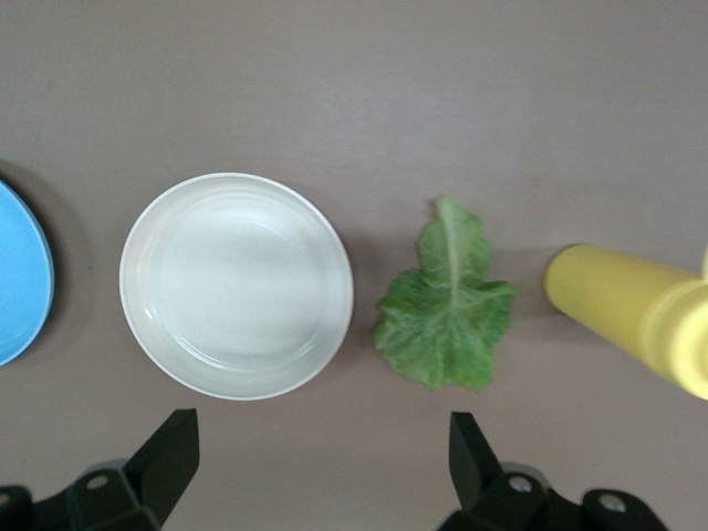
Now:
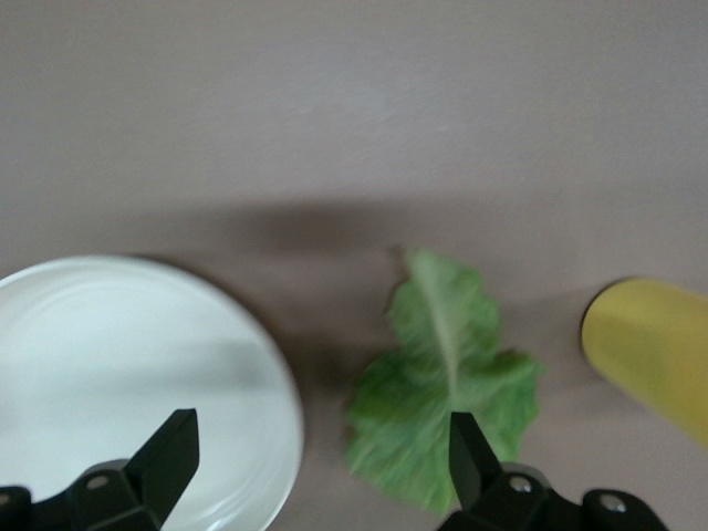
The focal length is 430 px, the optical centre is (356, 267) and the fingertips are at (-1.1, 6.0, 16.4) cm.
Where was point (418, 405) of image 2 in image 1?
[429, 304]
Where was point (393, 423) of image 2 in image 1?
[410, 315]
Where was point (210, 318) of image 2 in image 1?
[303, 221]
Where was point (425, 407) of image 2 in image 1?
[434, 307]
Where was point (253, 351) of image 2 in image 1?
[327, 245]
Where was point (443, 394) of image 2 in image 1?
[446, 299]
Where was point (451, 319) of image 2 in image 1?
[459, 247]
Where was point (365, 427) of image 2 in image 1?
[391, 315]
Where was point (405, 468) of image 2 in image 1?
[415, 350]
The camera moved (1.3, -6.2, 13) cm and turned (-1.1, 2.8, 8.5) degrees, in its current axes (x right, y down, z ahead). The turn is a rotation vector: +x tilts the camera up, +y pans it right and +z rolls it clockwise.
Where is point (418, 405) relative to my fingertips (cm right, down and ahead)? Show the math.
Match in image 1: (429, 304)
Lens distortion: small
Without the rotation = (429, 304) rotated by (1.1, -2.8, -8.5) degrees = (412, 286)
Shift in y = 286 - 405 = -119 px
Pixels from centre = 286 - 267 = 19 px
Depth = (focal length * move down - pixels from centre * move ahead) / shift = (430 * (-6.2) - 19 * 13) / (-119) = (-2666 - 247) / (-119) = -2913 / (-119) = 24.5 cm
Right of the camera = (x - centre x) * depth / focal length = (418 - 356) * 24.5 / 430 = 3.5 cm
Down from the camera = (y - centre y) * depth / focal length = (405 - 267) * 24.5 / 430 = 7.9 cm
Offset = (right, down, depth) - fingertips = (3.5, 7.9, 24.5) - (-1.1, 6.0, 16.4) = (4.6, 1.9, 8.1) cm
If I closed now, would that point be between the fingertips? no
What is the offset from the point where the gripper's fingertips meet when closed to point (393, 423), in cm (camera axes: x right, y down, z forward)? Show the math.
Match in image 1: (410, 315)
Lens distortion: small
Without the rotation = (410, 315) rotated by (1.1, -2.8, -8.5) degrees = (395, 300)
Shift in y = 300 - 423 = -123 px
Pixels from centre = 300 - 267 = 33 px
Depth = (focal length * move down - pixels from centre * move ahead) / shift = (430 * (-6.2) - 33 * 13) / (-123) = (-2666 - 429) / (-123) = -3095 / (-123) = 25.2 cm
Right of the camera = (x - centre x) * depth / focal length = (393 - 356) * 25.2 / 430 = 2.2 cm
Down from the camera = (y - centre y) * depth / focal length = (423 - 267) * 25.2 / 430 = 9.1 cm
Offset = (right, down, depth) - fingertips = (2.2, 9.1, 25.2) - (-1.1, 6.0, 16.4) = (3.3, 3.1, 8.8) cm
If I closed now, would that point be between the fingertips? no
